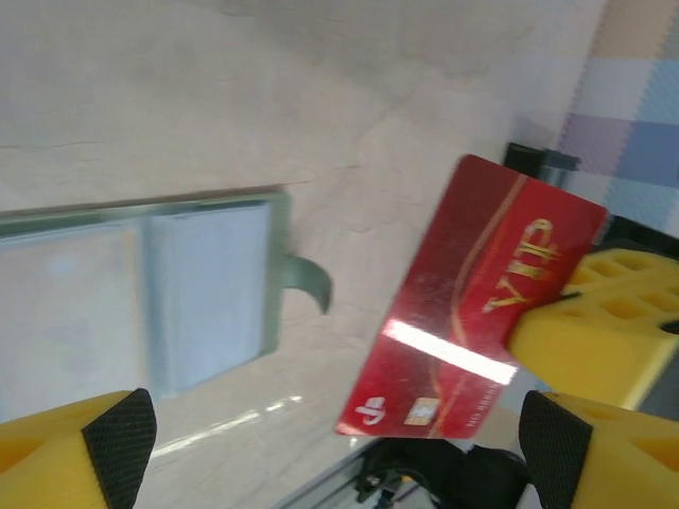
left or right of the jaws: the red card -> right
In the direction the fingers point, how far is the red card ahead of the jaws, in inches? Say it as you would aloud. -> one inch
